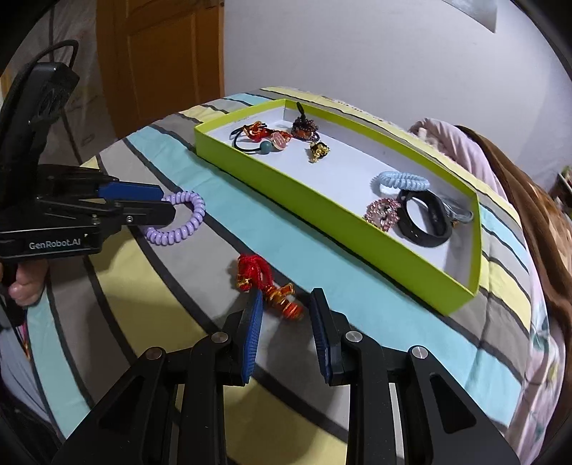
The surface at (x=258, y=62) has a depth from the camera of 96.6 centimetres.
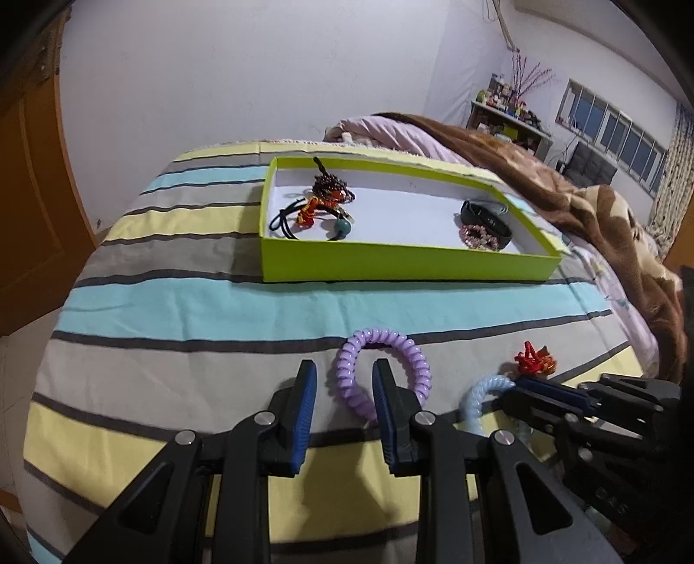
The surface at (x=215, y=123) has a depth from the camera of 89.5 centimetres.
